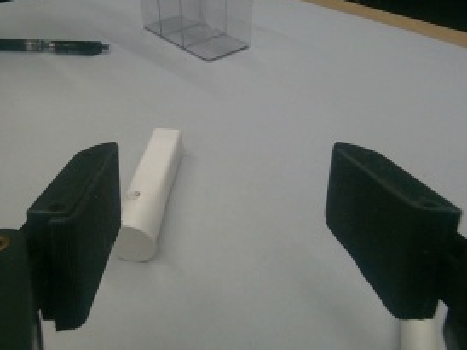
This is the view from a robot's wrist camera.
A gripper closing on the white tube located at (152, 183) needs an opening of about 0.8 inches.
